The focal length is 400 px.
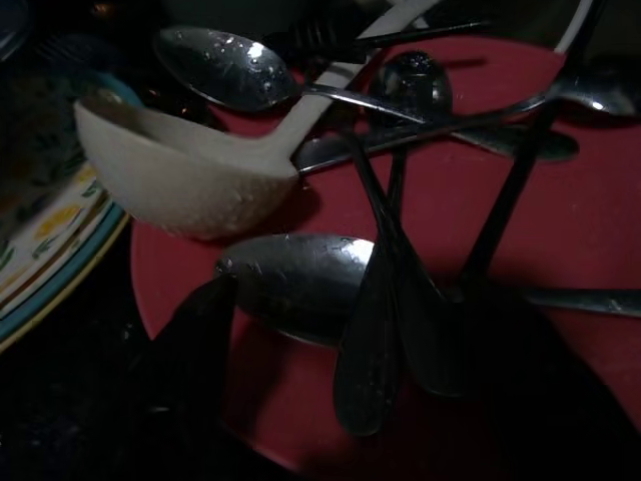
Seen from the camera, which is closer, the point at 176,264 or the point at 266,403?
the point at 266,403

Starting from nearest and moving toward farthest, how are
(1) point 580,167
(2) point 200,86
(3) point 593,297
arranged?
1. (3) point 593,297
2. (1) point 580,167
3. (2) point 200,86

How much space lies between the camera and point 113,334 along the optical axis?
145 mm

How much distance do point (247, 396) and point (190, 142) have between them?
0.105 m

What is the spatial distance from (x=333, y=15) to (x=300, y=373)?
0.231 m

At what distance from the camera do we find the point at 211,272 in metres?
0.140

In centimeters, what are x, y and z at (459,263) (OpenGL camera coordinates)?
(4.9, -0.5, -14.2)

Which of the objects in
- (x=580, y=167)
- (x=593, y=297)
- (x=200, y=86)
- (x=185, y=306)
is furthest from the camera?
(x=200, y=86)

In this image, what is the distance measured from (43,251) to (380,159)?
0.457 ft

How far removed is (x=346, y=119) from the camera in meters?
0.192

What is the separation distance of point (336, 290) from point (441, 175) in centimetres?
7.2

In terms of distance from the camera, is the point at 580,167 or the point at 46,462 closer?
the point at 46,462

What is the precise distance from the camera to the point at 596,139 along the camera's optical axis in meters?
0.163

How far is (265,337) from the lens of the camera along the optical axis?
0.417ft

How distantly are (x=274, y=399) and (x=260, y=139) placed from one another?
113 mm

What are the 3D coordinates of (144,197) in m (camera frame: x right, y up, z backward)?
(-0.054, 0.015, -0.120)

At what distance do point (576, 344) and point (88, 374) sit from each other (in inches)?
6.28

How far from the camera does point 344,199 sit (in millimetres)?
167

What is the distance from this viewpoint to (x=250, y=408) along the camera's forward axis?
0.109 meters

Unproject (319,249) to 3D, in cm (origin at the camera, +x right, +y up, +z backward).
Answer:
(-0.1, 0.0, -14.0)

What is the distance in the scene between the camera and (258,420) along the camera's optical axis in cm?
10.7

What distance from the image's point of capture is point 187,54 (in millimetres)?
193
